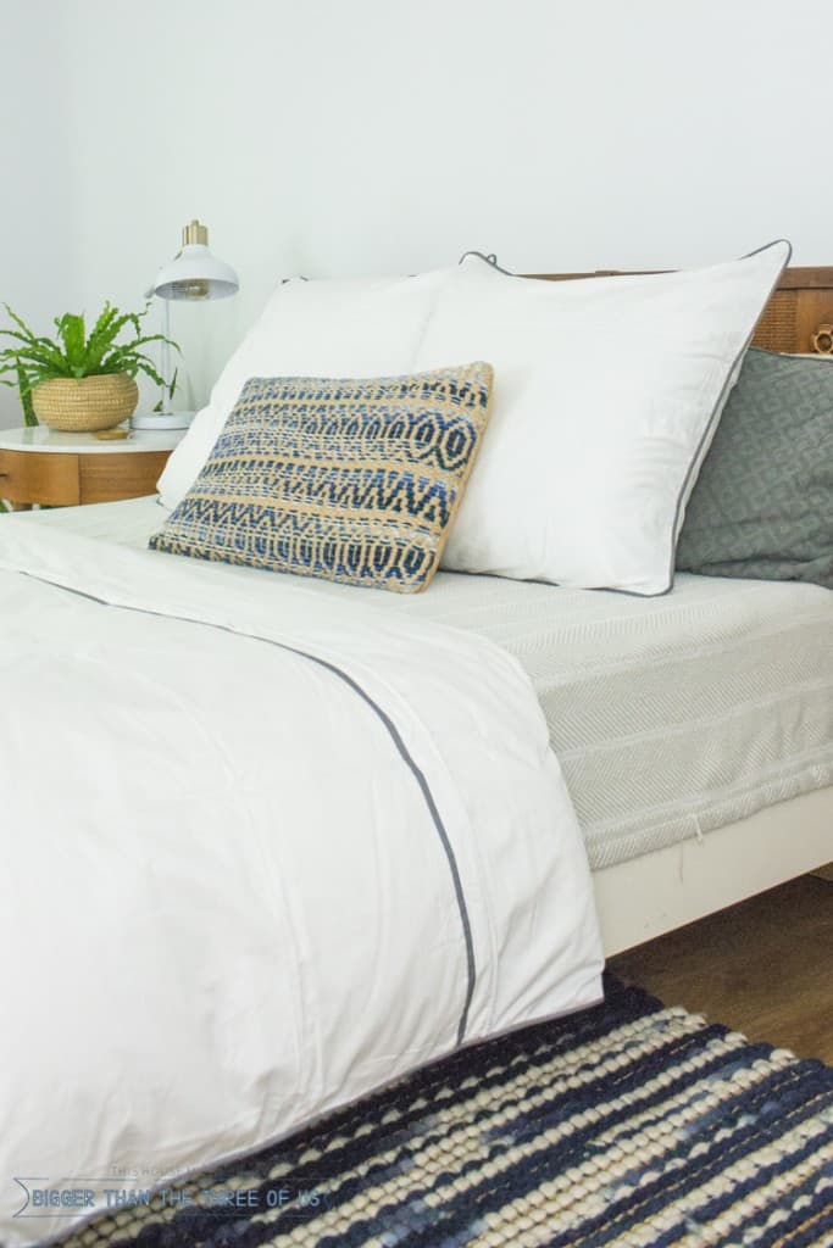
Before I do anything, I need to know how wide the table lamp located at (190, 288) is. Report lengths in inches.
7 in

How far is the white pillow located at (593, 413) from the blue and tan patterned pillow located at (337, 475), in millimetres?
387 mm

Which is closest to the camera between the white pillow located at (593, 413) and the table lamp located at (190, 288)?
the white pillow

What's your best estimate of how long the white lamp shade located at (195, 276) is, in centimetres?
16 cm

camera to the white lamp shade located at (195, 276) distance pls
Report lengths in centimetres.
422 cm

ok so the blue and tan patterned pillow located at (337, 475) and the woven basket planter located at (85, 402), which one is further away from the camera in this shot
the woven basket planter

